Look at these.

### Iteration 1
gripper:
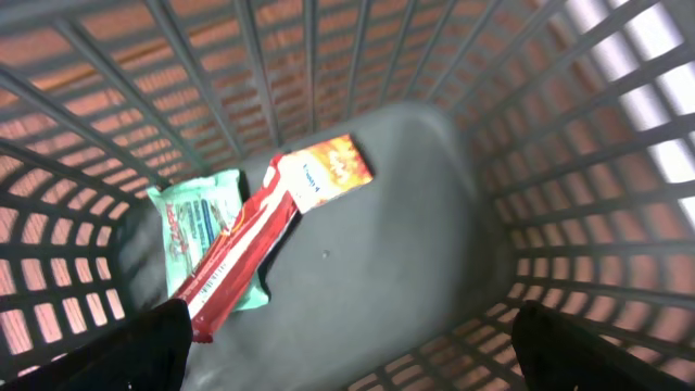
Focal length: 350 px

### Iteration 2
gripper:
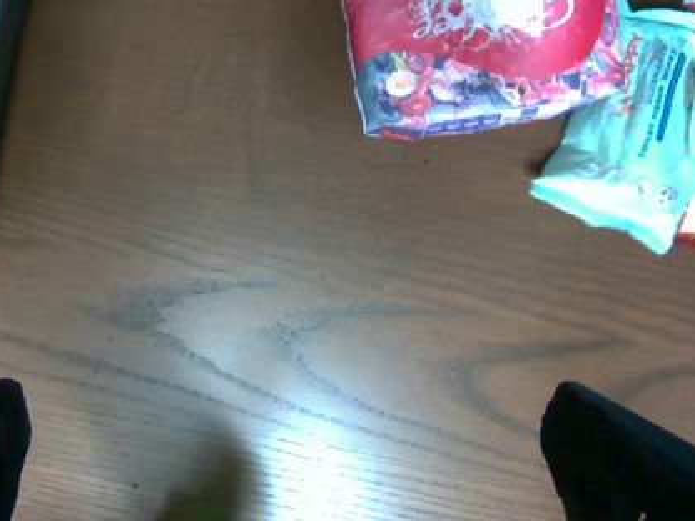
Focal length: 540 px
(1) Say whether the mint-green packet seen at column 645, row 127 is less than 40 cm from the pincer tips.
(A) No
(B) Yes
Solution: (B) Yes
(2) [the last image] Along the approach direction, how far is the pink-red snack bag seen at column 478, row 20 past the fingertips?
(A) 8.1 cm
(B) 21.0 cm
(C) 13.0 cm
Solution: (B) 21.0 cm
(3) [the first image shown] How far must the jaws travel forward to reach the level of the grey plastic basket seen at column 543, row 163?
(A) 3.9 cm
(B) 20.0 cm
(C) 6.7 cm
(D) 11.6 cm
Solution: (B) 20.0 cm
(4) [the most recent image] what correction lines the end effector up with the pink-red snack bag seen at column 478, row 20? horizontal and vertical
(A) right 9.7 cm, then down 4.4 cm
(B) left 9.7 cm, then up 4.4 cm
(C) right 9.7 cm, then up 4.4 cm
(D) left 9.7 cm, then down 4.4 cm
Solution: (C) right 9.7 cm, then up 4.4 cm
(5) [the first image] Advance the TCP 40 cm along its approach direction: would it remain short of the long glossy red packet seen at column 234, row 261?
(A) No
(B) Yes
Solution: (A) No
